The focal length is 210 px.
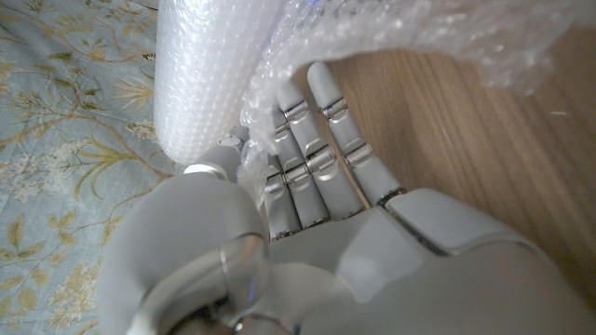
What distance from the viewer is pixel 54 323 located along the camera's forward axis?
1.039 ft

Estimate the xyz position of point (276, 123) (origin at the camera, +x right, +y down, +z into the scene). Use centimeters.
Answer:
(-1.0, -2.6, 11.6)

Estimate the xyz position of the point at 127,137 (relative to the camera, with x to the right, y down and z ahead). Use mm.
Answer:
(-387, -76, 482)

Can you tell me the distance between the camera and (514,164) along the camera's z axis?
112 mm

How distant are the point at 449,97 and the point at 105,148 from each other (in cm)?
59.9

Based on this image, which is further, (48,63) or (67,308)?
(48,63)

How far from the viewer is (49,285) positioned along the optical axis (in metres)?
0.335

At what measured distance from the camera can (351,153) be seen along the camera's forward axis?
10.3cm

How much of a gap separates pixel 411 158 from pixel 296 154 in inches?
4.45

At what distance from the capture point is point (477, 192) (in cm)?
12.7

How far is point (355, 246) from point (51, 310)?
1.656ft

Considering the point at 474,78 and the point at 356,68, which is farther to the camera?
the point at 356,68

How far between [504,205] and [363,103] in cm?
16.1

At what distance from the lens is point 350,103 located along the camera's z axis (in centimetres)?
26.9

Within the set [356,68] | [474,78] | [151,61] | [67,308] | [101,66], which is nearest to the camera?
[474,78]

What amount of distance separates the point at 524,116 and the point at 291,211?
0.133 metres

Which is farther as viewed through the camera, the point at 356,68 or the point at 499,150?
the point at 356,68

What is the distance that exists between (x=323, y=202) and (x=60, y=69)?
739mm

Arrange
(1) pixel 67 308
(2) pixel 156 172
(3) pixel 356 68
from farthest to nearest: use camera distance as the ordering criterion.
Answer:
1. (2) pixel 156 172
2. (1) pixel 67 308
3. (3) pixel 356 68

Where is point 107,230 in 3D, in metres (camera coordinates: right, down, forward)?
(-0.345, 0.098, 0.384)

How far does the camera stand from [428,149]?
0.160 metres

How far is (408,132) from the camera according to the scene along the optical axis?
179mm

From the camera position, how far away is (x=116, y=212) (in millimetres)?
401
